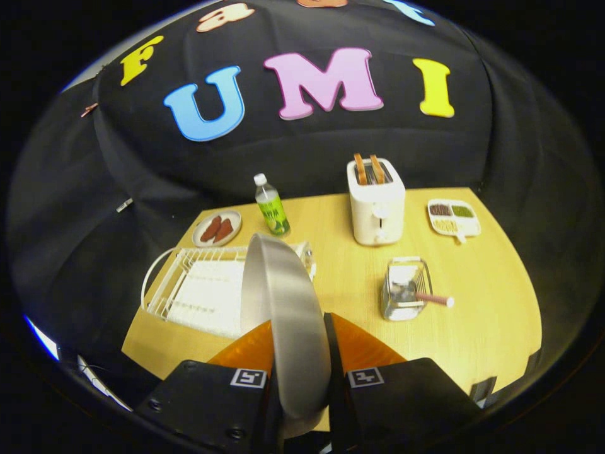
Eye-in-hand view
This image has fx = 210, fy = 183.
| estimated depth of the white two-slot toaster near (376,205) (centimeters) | 39.8 |
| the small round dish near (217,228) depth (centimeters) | 66.5 |
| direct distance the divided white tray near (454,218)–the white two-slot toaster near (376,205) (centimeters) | 27.1 |
